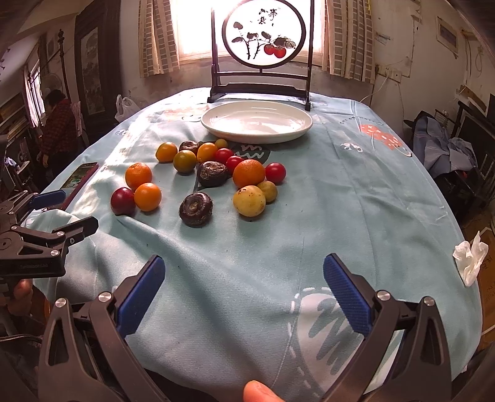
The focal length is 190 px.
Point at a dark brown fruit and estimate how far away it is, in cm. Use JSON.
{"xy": [196, 207], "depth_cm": 21.8}
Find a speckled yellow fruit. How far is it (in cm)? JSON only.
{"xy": [250, 201], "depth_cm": 21.4}
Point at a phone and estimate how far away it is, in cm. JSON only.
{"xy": [83, 169], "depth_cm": 32.9}
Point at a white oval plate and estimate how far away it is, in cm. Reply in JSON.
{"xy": [248, 121], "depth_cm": 44.6}
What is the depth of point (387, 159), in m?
0.321
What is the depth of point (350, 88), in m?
0.960
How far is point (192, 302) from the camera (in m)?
0.142
